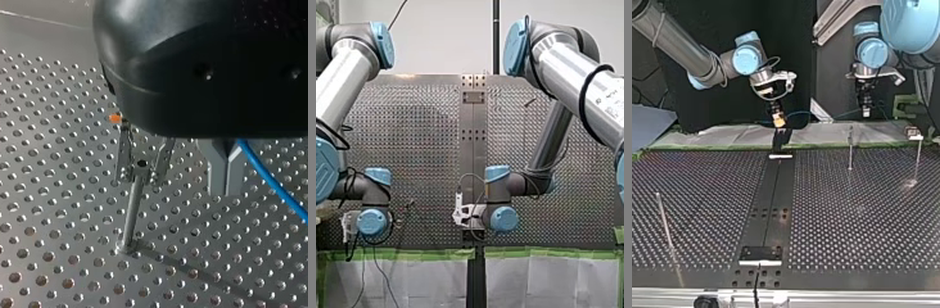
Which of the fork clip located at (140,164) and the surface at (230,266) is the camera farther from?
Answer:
The surface at (230,266).
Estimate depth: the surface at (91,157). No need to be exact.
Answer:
392 mm.
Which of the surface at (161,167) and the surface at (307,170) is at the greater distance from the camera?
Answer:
The surface at (307,170).
